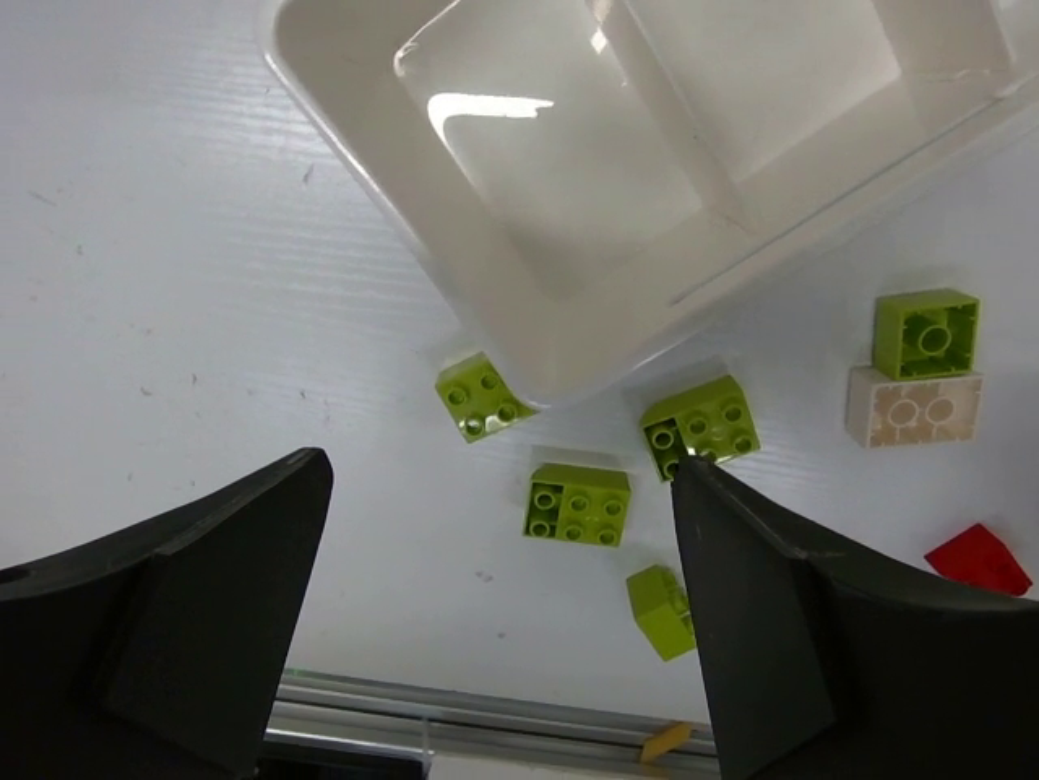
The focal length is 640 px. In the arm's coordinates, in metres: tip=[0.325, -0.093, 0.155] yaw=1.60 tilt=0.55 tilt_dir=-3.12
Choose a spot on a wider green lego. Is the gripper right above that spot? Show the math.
Wider green lego: pixel (705, 421)
Going straight down, the gripper lands at: (501, 391)
Error right in the picture ≈ 0.086 m
Error up in the picture ≈ -0.036 m
Picture right, in the arm's axes = (cos(yaw), sin(yaw)) = (cos(1.60), sin(1.60)) = (-0.029, 1.000)
Picture up, in the arm's axes = (-sin(yaw), cos(yaw)) = (-1.000, -0.029)
Move = error right × picture right + error up × picture up = 0.086 × (-0.029, 1.000) + (-0.036) × (-1.000, -0.029) = (0.034, 0.087) m
Goal = tip + move = (0.325, -0.093) + (0.034, 0.087) = (0.359, -0.006) m
Length of the move = √(0.034² + 0.087²) = 0.093 m
Lined up (within 0.02 m)? 0.093 ≥ 0.02, so no
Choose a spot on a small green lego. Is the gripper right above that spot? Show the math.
Small green lego: pixel (926, 332)
Going straight down, the gripper lands at: (501, 391)
Error right in the picture ≈ 0.173 m
Error up in the picture ≈ 0.005 m
Picture right, in the arm's axes = (cos(yaw), sin(yaw)) = (cos(1.60), sin(1.60)) = (-0.029, 1.000)
Picture up, in the arm's axes = (-sin(yaw), cos(yaw)) = (-1.000, -0.029)
Move = error right × picture right + error up × picture up = 0.173 × (-0.029, 1.000) + 0.005 × (-1.000, -0.029) = (-0.010, 0.173) m
Goal = tip + move = (0.325, -0.093) + (-0.010, 0.173) = (0.315, 0.080) m
Length of the move = √((-0.010)² + 0.173²) = 0.173 m
Lined up (within 0.02 m)? 0.173 ≥ 0.02, so no
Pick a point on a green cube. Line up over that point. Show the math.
Green cube: pixel (658, 600)
Going straight down, the gripper lands at: (501, 391)
Error right in the picture ≈ 0.073 m
Error up in the picture ≈ -0.129 m
Picture right, in the arm's axes = (cos(yaw), sin(yaw)) = (cos(1.60), sin(1.60)) = (-0.029, 1.000)
Picture up, in the arm's axes = (-sin(yaw), cos(yaw)) = (-1.000, -0.029)
Move = error right × picture right + error up × picture up = 0.073 × (-0.029, 1.000) + (-0.129) × (-1.000, -0.029) = (0.127, 0.077) m
Goal = tip + move = (0.325, -0.093) + (0.127, 0.077) = (0.452, -0.016) m
Length of the move = √(0.127² + 0.077²) = 0.149 m
Lined up already (within 0.02 m)? 0.149 ≥ 0.02, so no
